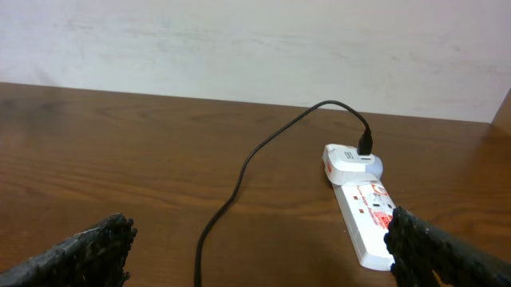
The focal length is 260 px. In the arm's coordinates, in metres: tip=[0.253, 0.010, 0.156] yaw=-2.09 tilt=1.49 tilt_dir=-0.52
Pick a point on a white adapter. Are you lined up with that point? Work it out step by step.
White adapter: at (354, 171)
Spot straight below the gripper: below the picture
Error right in the picture ≈ 0.129 m
Error up in the picture ≈ 0.201 m
Picture right, in the arm's axes = (cos(yaw), sin(yaw)) = (cos(-2.09), sin(-2.09)) = (-0.496, -0.868)
Picture up, in the arm's axes = (-sin(yaw), cos(yaw)) = (0.868, -0.496)
Move = error right × picture right + error up × picture up = 0.129 × (-0.496, -0.868) + 0.201 × (0.868, -0.496) = (0.110, -0.212) m
New position = tip + move = (0.253, 0.010) + (0.110, -0.212) = (0.363, -0.202) m
Length of the move = √(0.110² + (-0.212)²) = 0.239 m
Lined up (within 0.02 m)? 0.239 ≥ 0.02, so no
